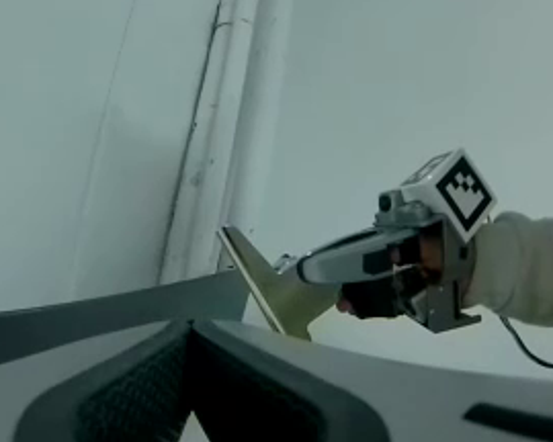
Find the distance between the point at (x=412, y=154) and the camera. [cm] 97.8cm
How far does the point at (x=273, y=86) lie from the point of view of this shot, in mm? 800mm
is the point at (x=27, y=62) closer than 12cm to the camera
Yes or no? no
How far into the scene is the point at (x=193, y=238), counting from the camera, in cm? 61.4cm
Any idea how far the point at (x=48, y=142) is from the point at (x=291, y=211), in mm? 789mm
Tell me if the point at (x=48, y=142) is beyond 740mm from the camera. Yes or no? no
